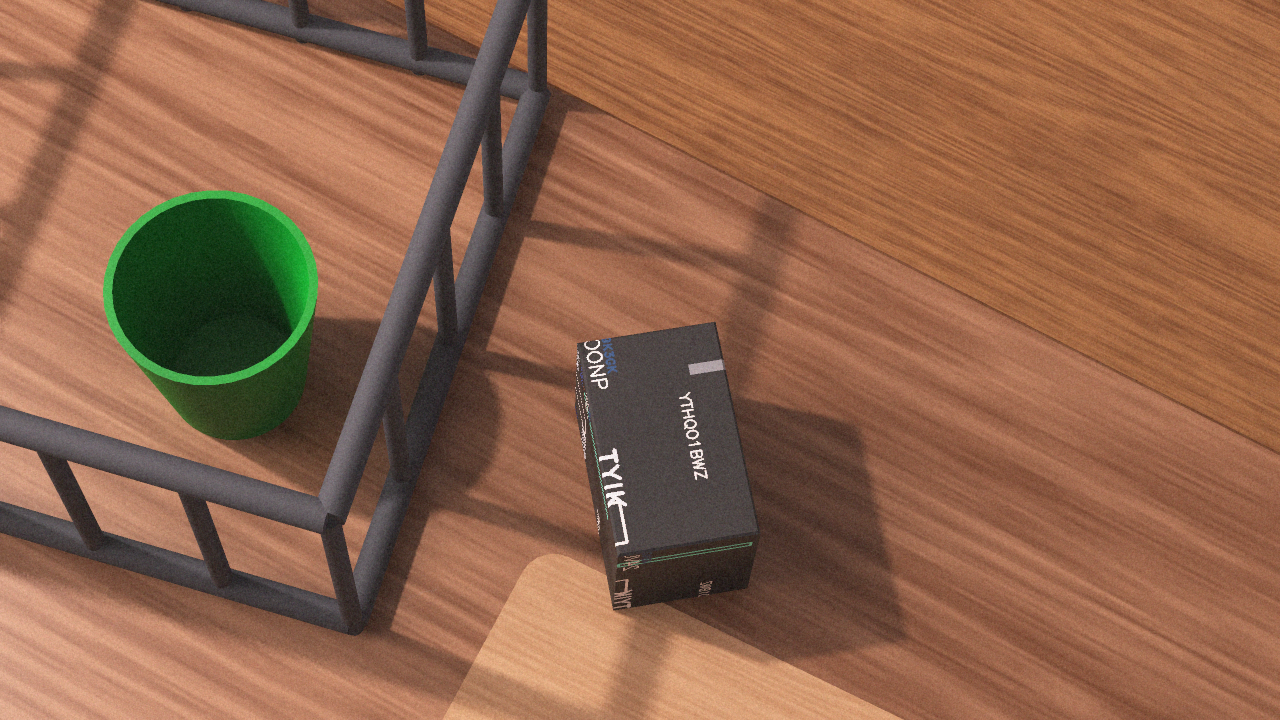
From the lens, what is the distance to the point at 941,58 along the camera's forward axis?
1805 mm

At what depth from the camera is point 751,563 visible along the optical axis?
33.88 inches

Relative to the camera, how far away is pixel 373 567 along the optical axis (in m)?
0.87

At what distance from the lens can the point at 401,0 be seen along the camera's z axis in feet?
5.93

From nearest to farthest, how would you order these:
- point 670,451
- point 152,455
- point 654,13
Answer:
1. point 152,455
2. point 670,451
3. point 654,13

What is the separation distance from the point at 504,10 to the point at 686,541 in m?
0.18

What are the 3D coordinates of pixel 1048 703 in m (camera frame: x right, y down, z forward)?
(0.140, 0.118, 0.876)

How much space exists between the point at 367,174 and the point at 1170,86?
0.99 metres

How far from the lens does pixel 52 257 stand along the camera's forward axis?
0.93 metres

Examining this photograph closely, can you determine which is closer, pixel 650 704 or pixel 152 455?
pixel 152 455

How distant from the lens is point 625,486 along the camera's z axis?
0.84m

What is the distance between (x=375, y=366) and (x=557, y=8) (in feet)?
3.45

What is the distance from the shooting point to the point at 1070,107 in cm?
179.3

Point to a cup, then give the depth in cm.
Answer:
[216, 309], 91.1 cm

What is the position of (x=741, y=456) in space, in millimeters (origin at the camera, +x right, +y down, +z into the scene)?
(33, 32, 841)

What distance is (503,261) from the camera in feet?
3.06

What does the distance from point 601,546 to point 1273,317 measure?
961 millimetres
